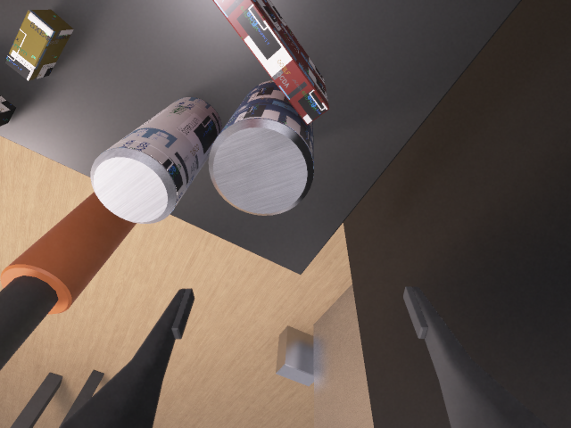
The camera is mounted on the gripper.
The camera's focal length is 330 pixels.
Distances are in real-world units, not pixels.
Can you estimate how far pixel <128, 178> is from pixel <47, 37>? Approx. 0.159 meters
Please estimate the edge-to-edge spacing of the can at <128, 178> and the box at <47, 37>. Approx. 0.095 meters
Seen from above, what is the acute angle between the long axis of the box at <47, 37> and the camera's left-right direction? Approx. 45°
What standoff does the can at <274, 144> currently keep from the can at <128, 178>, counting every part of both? Approx. 0.019 meters
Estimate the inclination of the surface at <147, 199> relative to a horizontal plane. Approx. 0°
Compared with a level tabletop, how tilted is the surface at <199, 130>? Approx. 90°
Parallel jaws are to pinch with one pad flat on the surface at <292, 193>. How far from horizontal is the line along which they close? Approx. 90°
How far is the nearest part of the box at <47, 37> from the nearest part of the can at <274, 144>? Approx. 0.151 meters
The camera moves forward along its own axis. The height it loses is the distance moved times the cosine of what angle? Approx. 33°
